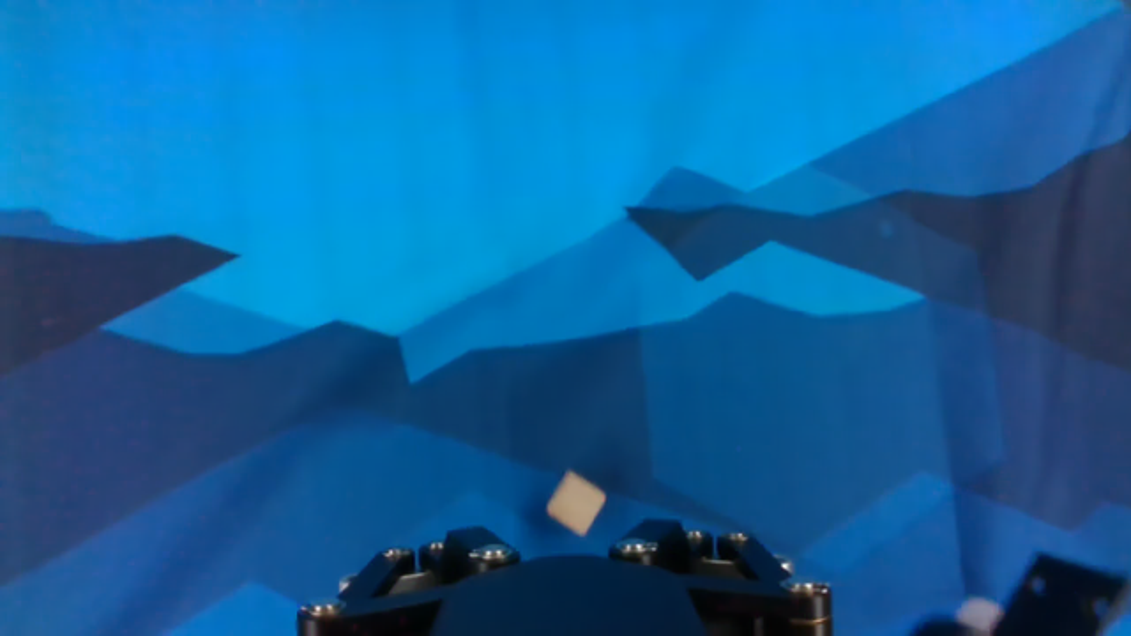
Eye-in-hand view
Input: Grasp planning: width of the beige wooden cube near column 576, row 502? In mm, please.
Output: 21 millimetres
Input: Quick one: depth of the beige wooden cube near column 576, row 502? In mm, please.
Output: 359 millimetres
